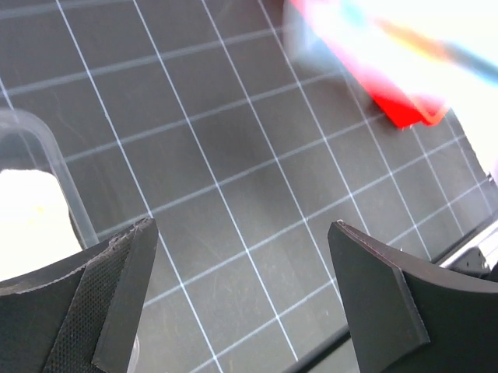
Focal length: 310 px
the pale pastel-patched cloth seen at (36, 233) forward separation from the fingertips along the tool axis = 9 centimeters.
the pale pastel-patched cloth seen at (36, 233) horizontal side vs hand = Left.
